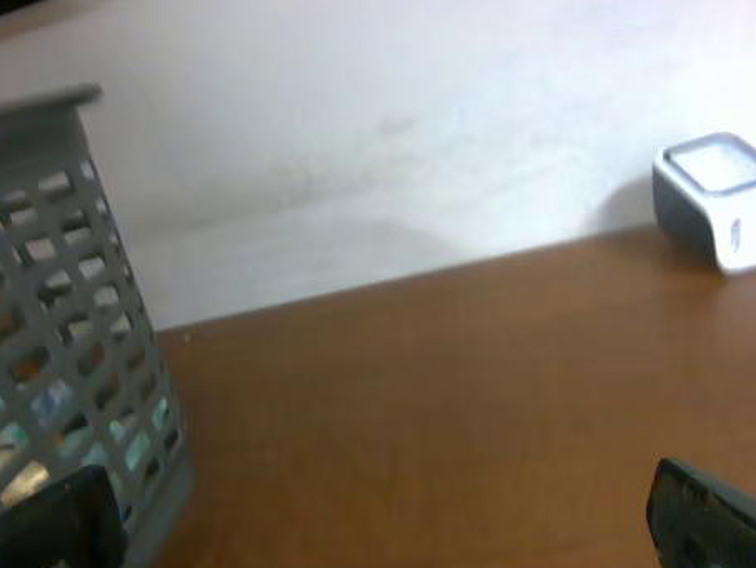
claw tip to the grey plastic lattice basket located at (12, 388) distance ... 24.5 cm.
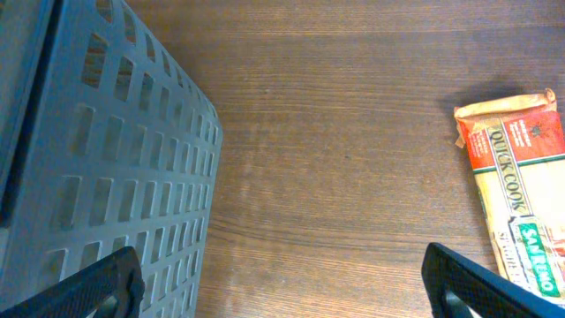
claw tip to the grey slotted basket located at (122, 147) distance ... 13.4 cm.
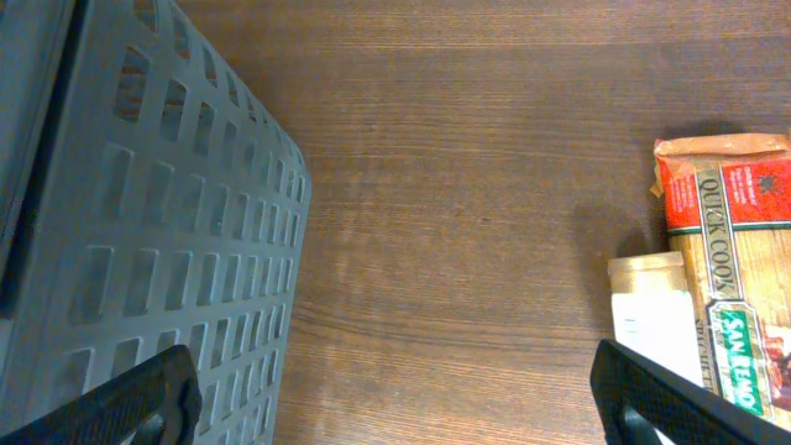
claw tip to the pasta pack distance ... 31.4 cm.
